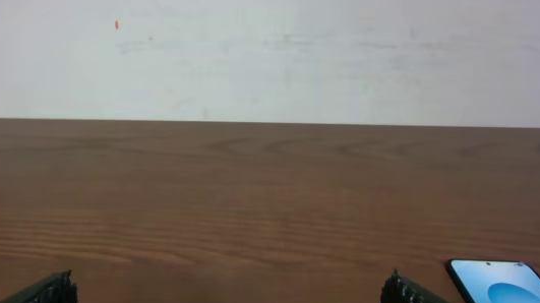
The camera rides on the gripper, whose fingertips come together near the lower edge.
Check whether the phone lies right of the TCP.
Yes
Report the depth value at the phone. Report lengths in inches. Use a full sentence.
Relative to the camera, the phone sits at a depth of 11.2 inches.
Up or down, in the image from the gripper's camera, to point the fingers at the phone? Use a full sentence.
To point straight at the phone, the robot's hand shifts in its camera picture down.
